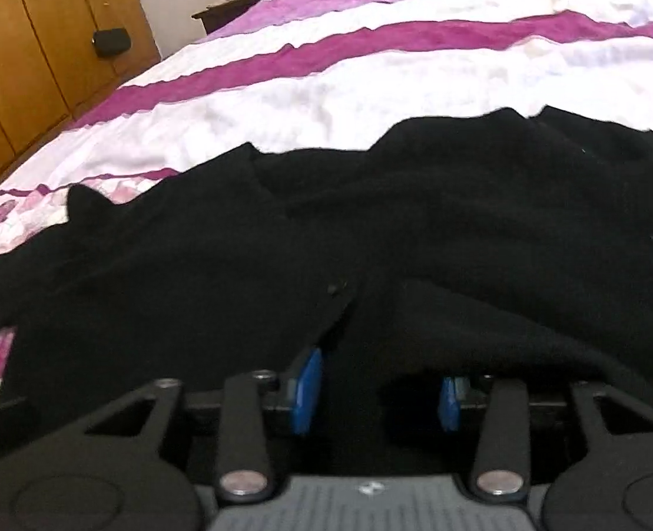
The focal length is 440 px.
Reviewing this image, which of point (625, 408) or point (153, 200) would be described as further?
point (153, 200)

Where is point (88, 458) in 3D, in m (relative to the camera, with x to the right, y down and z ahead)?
(-0.040, 0.031, 0.059)

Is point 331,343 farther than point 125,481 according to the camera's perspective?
Yes

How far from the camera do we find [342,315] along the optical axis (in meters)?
0.196

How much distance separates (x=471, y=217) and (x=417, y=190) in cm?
5.1

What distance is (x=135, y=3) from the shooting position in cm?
216.1

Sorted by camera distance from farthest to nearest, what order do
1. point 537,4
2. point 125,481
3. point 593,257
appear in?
point 537,4 > point 593,257 > point 125,481

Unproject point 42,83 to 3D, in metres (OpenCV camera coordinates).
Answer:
(-1.445, -0.876, 1.713)

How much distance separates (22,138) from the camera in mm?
1670

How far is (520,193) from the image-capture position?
21.9 cm

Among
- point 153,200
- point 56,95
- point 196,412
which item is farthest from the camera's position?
point 56,95

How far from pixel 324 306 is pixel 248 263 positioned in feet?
0.202

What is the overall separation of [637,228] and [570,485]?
0.176 metres

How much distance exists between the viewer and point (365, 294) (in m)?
0.202

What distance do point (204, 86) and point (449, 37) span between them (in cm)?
37.2

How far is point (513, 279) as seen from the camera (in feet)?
0.546

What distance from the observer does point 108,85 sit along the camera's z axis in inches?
82.90

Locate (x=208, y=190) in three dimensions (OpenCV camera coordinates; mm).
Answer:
(-93, -58, 331)

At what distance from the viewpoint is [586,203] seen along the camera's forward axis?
0.197m

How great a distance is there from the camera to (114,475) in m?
0.056

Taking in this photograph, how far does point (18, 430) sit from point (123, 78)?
2.575 metres

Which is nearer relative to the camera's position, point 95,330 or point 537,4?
point 95,330

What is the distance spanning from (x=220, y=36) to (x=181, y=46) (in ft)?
5.457
